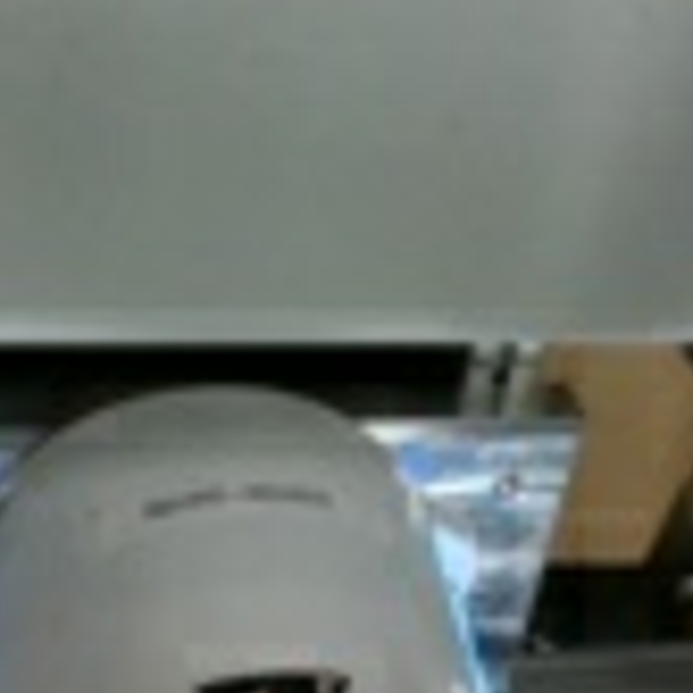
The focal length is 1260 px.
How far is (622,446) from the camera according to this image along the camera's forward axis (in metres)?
1.286

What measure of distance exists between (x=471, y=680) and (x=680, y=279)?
0.154m

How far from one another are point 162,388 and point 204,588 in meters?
0.082

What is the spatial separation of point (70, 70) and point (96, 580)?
16.1cm

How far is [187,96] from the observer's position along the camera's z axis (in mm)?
217

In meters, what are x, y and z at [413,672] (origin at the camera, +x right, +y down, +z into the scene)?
(0.018, 0.086, 0.330)

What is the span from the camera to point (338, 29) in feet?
0.710

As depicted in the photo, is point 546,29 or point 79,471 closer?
point 546,29

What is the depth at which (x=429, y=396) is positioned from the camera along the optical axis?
1.368ft

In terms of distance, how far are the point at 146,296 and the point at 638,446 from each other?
1114 mm

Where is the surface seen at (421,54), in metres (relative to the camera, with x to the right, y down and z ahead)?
(0.013, -0.051, 0.222)

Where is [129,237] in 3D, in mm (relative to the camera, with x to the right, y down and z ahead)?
(-39, -19, 230)

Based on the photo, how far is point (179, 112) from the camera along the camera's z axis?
0.219 metres

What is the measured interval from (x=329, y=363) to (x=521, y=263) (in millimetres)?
171

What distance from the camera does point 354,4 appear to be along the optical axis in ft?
0.704

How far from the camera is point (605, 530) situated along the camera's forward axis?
1.325 metres

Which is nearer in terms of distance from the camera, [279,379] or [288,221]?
[288,221]

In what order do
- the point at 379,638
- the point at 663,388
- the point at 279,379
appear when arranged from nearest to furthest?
1. the point at 379,638
2. the point at 279,379
3. the point at 663,388

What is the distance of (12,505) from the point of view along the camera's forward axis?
36.5 centimetres

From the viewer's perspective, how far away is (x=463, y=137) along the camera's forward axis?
232 mm

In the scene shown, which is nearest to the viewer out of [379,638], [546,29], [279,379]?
[546,29]

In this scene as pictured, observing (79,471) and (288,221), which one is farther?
(79,471)
